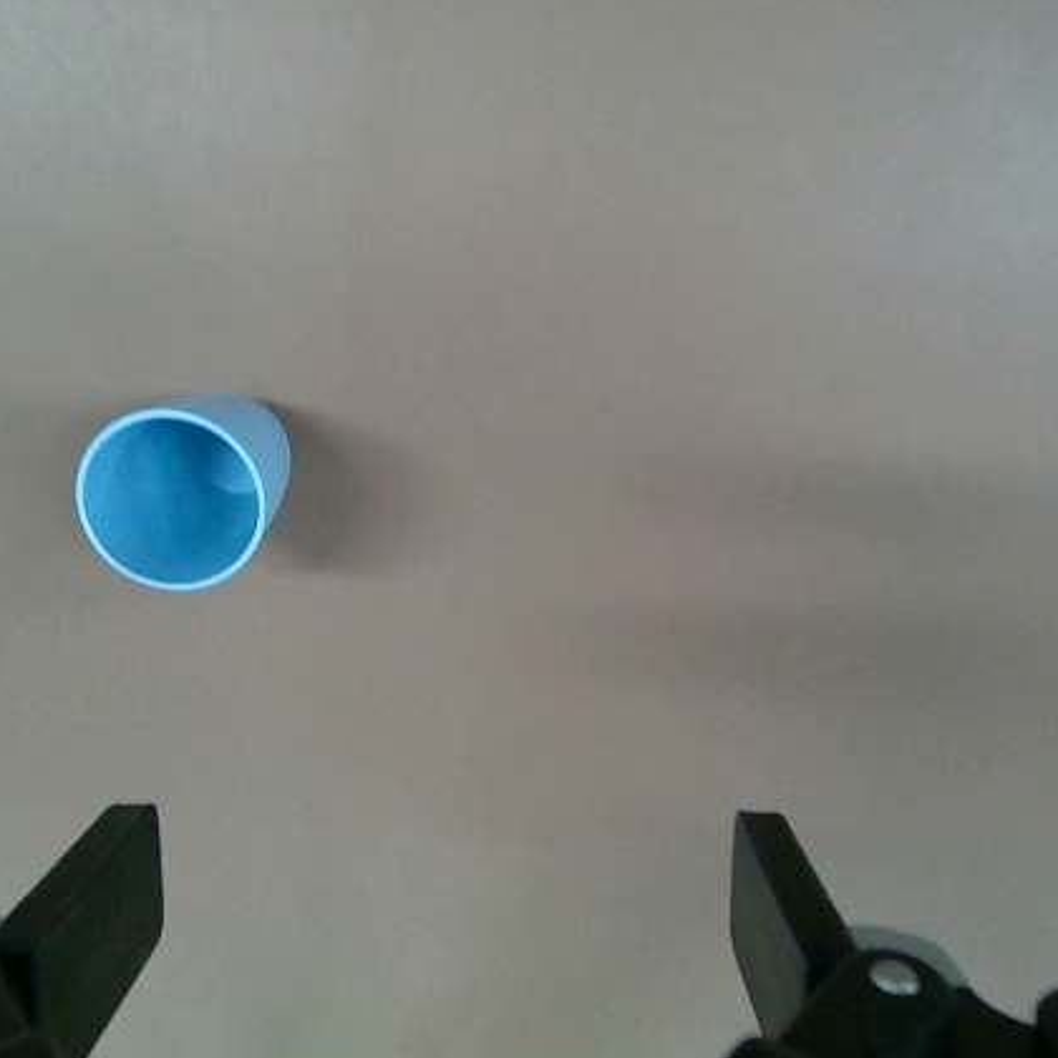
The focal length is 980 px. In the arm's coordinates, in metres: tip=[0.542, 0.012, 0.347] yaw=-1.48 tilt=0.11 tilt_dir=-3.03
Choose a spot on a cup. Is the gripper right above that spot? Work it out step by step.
Cup: pixel (180, 497)
Where the gripper would land: (490, 445)
Offset right in the image ≈ -0.157 m
Offset up in the image ≈ -0.023 m
Image right, in the arm's axes = (cos(yaw), sin(yaw)) = (cos(-1.48), sin(-1.48)) = (0.091, -0.996)
Image up, in the arm's axes = (-sin(yaw), cos(yaw)) = (0.996, 0.091)
Move = offset right × image right + offset up × image up = -0.157 × (0.091, -0.996) + (-0.023) × (0.996, 0.091) = (-0.037, 0.154) m
New position = tip + move = (0.542, 0.012) + (-0.037, 0.154) = (0.505, 0.166) m
Length of the move = √((-0.037)² + 0.154²) = 0.158 m
Lined up (within 0.02 m)? 0.158 ≥ 0.02, so no
